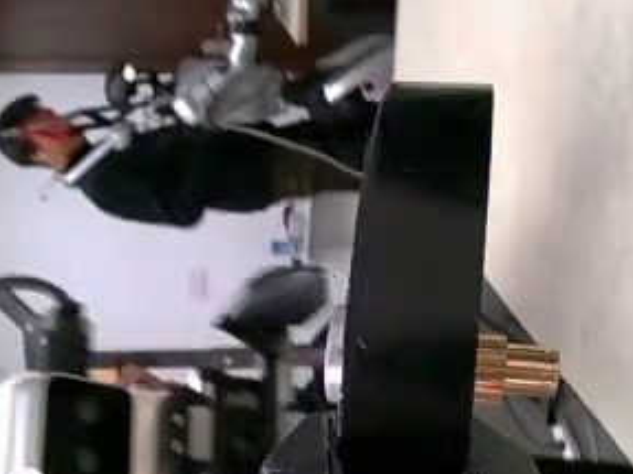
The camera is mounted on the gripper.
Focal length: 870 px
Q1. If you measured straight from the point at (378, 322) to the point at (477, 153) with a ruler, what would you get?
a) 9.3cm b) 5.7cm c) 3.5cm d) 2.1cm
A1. d)

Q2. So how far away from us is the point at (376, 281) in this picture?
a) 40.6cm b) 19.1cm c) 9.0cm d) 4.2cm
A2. c)

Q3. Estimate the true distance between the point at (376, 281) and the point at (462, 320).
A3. 1.0cm

